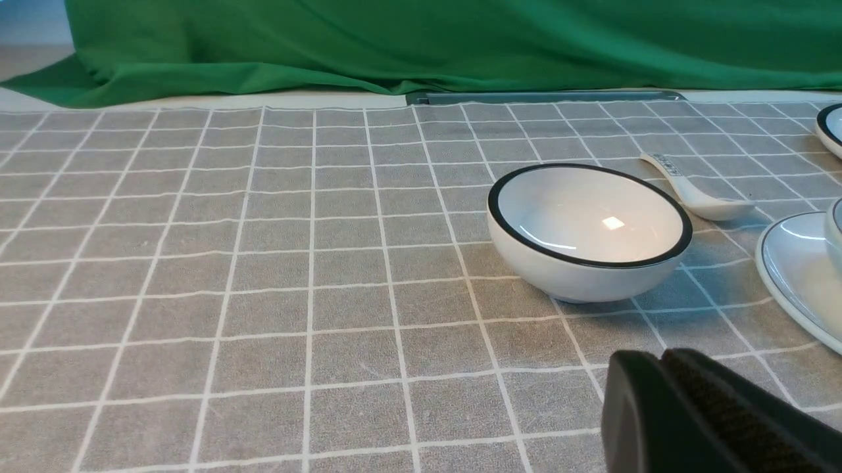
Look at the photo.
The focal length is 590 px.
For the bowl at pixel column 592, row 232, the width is 4.2in.
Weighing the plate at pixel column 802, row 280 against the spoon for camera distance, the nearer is the plate.
